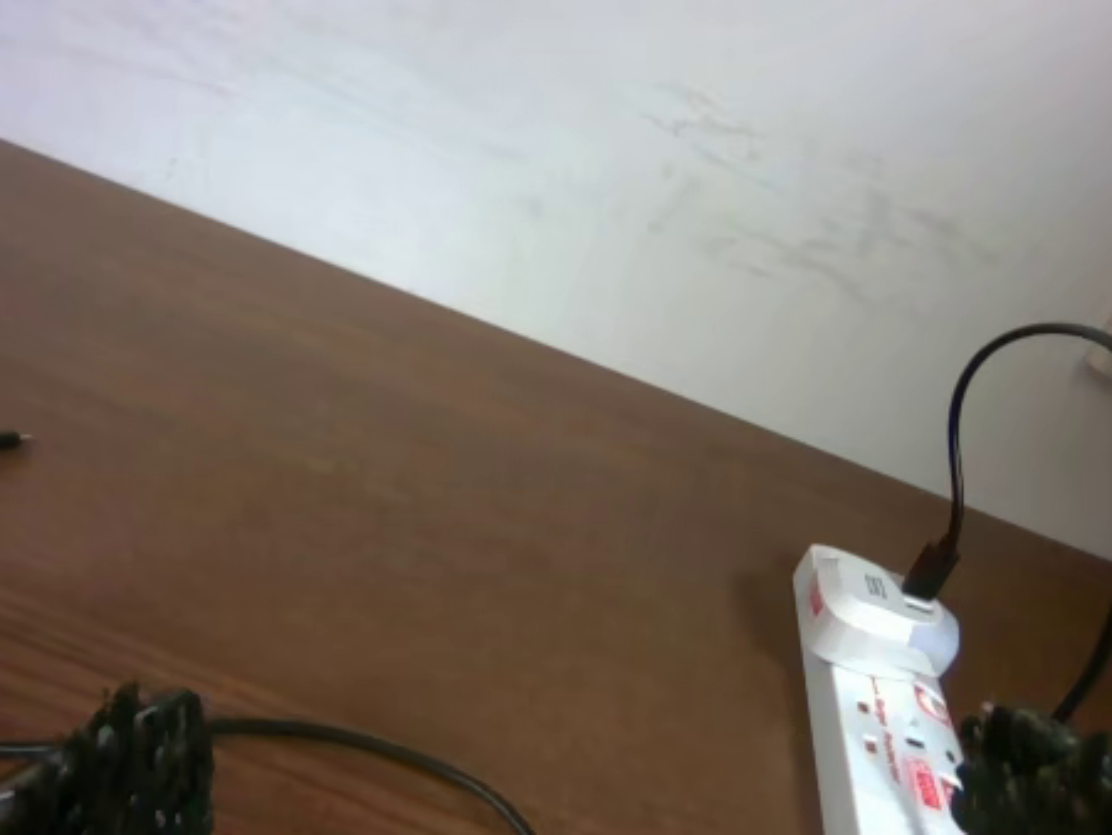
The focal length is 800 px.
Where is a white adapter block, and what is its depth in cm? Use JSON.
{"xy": [885, 742], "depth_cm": 33.5}
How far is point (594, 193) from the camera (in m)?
0.571
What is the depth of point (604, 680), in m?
0.347
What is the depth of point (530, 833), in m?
0.273
